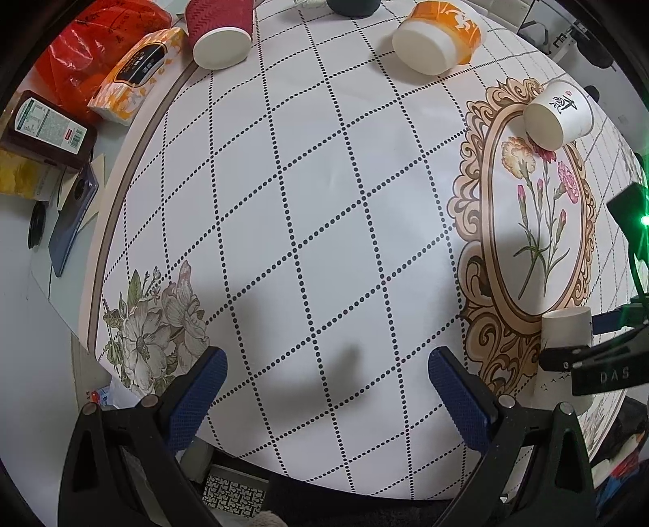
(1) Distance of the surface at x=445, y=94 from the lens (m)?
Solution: approx. 0.16 meters
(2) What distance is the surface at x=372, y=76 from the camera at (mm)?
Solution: approx. 177 millimeters
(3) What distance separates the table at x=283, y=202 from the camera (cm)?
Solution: approx. 20 centimeters
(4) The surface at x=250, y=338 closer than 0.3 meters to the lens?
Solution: yes
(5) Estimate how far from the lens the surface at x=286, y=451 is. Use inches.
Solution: approx. 8 inches
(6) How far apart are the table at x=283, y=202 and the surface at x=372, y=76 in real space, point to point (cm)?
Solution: approx. 15 centimeters
